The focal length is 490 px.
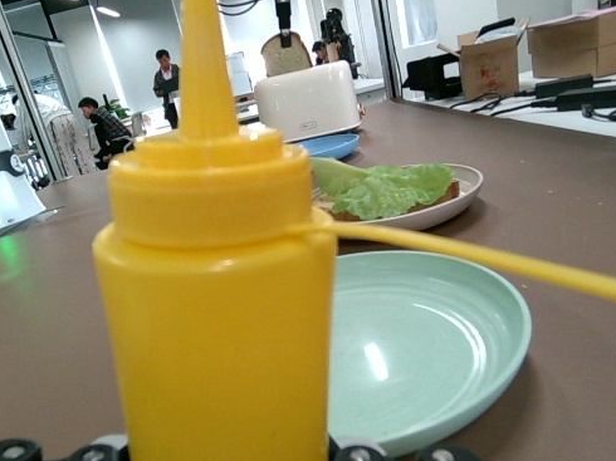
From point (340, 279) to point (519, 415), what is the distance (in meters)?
0.164

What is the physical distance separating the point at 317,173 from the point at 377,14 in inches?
45.06

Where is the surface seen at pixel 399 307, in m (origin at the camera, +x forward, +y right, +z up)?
(0.318, 0.059, -0.050)

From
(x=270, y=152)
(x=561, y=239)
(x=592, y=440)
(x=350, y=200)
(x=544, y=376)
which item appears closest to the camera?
(x=270, y=152)

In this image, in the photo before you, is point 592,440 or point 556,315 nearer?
point 592,440

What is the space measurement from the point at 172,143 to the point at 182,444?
0.180 ft

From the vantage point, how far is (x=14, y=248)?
75.0 centimetres

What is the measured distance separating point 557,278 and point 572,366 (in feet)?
0.225

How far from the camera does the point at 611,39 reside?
1.210 m

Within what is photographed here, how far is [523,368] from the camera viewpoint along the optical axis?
24.8cm

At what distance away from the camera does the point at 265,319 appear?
0.272ft

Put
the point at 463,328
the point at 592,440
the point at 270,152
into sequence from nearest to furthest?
the point at 270,152, the point at 592,440, the point at 463,328

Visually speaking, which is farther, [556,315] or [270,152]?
[556,315]

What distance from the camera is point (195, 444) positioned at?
0.088 meters

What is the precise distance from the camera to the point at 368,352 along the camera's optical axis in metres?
0.281

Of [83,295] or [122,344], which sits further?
[83,295]

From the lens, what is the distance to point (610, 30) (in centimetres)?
120.2

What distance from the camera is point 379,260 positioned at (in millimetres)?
359

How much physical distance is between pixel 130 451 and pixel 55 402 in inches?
9.75

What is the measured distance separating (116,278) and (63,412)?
0.850ft

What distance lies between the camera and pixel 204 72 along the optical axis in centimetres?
8.2

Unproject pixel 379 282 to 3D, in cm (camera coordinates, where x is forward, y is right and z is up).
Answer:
(34.8, 5.0, -3.7)

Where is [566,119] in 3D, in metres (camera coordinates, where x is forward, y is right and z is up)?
(0.802, 0.414, 0.178)
